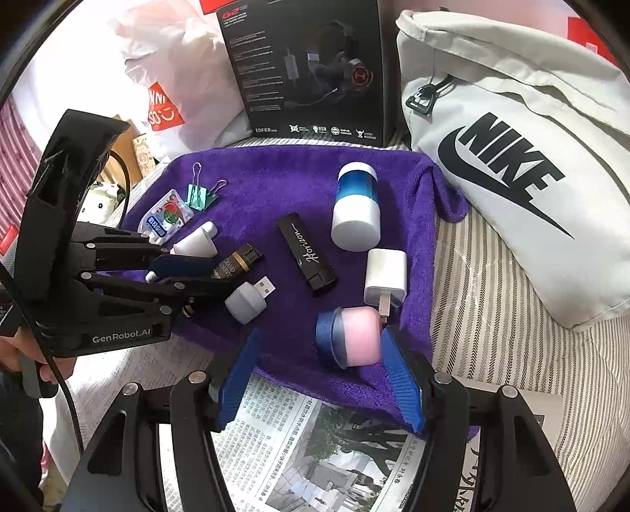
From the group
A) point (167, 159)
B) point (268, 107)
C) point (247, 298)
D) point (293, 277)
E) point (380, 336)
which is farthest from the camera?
point (167, 159)

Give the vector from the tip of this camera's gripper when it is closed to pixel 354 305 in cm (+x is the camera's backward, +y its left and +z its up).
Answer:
(-3.2, -2.2, 1.1)

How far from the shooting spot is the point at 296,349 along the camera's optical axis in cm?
14.9

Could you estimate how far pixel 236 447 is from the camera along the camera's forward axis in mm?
119

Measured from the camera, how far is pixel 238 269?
0.181 m

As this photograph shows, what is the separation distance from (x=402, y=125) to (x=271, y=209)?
21.4cm

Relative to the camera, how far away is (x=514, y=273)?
0.158 meters

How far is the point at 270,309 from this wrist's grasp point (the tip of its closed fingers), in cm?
5.4

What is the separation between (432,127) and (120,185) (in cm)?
126.6

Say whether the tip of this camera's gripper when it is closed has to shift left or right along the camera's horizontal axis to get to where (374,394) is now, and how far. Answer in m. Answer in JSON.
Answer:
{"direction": "right", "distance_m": 0.024}

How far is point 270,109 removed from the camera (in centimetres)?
28.8

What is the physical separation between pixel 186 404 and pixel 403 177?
0.223m

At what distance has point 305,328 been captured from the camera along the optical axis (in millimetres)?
157

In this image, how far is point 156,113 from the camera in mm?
243

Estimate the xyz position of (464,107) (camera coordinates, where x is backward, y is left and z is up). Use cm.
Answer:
(-14.9, -12.6, 14.0)

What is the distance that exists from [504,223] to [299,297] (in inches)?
6.89

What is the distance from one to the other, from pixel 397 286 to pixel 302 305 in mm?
67

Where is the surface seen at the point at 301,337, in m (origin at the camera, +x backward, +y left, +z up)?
(-0.154, 0.012, -0.046)

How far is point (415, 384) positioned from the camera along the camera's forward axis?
2.82 inches

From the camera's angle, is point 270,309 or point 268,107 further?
point 268,107

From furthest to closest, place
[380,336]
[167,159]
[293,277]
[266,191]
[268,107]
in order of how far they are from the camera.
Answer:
1. [167,159]
2. [268,107]
3. [266,191]
4. [293,277]
5. [380,336]

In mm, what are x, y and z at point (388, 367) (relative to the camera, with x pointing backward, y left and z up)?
(-100, -31, -45)

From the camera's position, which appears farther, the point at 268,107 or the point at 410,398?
the point at 268,107

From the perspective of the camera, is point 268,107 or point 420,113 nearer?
point 420,113

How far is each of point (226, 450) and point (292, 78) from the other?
14.90 inches

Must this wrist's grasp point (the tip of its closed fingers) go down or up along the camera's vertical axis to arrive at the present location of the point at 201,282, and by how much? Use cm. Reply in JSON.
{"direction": "up", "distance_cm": 2.6}

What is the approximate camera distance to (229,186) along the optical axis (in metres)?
0.266
